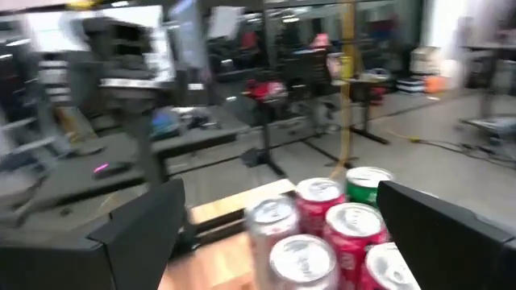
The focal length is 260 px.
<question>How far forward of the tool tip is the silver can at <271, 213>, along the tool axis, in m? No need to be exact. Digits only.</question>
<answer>0.16</answer>
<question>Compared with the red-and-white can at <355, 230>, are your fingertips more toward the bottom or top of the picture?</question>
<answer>top</answer>
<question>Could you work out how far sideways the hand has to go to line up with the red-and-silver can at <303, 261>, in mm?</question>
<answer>right: 25</answer>
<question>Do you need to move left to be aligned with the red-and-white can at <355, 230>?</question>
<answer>no</answer>
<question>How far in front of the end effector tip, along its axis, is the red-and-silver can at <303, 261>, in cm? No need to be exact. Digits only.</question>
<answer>8</answer>
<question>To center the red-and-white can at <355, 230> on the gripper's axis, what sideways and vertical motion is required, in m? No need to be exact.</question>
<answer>right: 0.08 and down: 0.11</answer>
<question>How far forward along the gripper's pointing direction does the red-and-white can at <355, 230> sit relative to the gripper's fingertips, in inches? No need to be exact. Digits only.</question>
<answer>4</answer>
